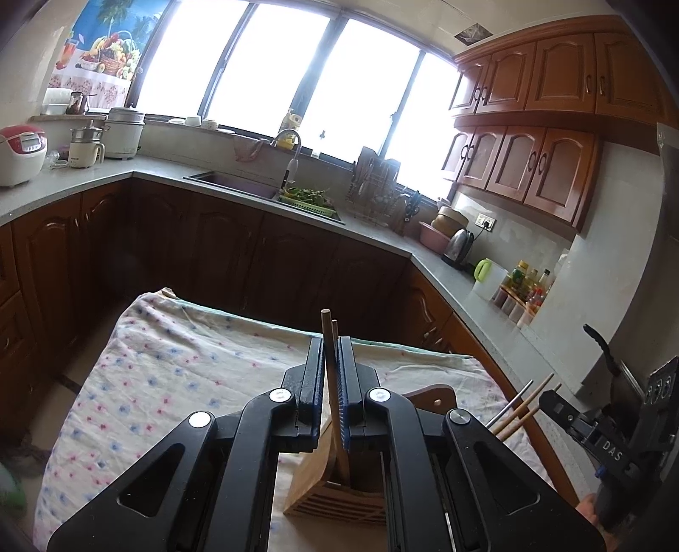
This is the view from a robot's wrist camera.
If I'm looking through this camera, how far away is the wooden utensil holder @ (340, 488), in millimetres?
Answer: Approximately 140 mm
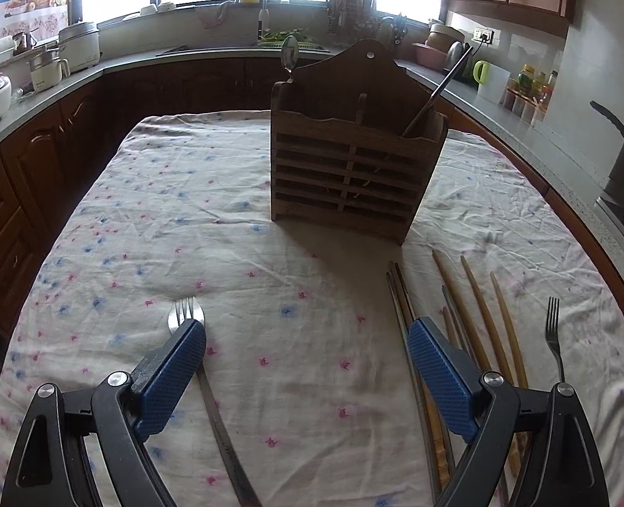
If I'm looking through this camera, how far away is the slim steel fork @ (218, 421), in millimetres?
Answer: Approximately 153 mm
